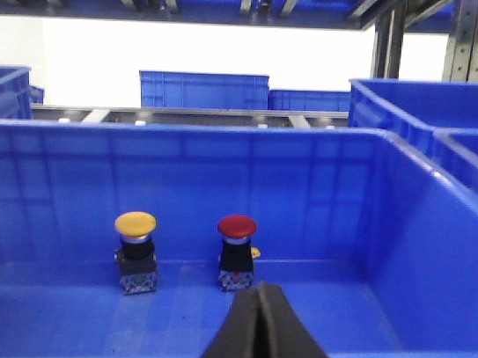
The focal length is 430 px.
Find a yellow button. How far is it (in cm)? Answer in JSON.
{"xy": [135, 223], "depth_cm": 40.2}
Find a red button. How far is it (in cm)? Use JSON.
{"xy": [237, 226], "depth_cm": 41.1}
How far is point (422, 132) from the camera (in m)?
0.46
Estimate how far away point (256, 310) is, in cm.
9.9
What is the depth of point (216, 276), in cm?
45.6
